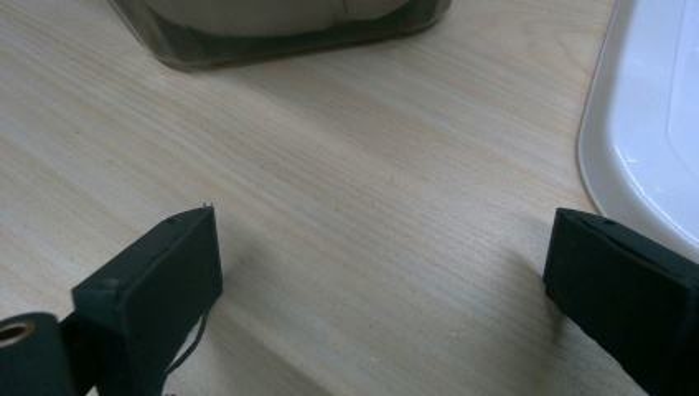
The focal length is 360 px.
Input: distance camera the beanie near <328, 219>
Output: beanie not visible
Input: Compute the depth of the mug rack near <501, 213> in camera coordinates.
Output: not found
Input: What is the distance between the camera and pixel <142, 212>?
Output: 4.2 inches
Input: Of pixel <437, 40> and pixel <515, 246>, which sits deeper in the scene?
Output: pixel <437, 40>
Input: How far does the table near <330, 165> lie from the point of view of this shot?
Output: 4.5 inches
